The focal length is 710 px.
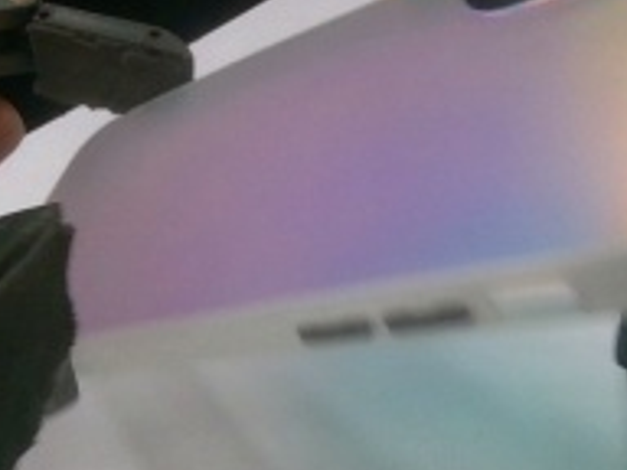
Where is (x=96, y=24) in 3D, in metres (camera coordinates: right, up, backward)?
(-0.052, 0.051, -0.166)

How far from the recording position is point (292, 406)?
29.8 cm

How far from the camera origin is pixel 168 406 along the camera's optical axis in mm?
311

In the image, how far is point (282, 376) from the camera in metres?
0.31

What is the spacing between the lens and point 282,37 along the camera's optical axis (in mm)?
536

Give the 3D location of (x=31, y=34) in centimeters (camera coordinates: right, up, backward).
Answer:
(-6.7, 4.8, -16.3)

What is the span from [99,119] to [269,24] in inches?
6.13

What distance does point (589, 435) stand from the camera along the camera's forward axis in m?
0.26

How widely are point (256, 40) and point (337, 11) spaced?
67 mm

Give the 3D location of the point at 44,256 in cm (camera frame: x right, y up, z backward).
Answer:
(-3.3, -0.3, -8.6)

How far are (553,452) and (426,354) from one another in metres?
0.06

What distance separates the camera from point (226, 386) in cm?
31.2

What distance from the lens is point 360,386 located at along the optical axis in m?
0.30

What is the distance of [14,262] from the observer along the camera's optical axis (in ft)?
0.27

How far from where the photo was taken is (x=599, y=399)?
0.890ft
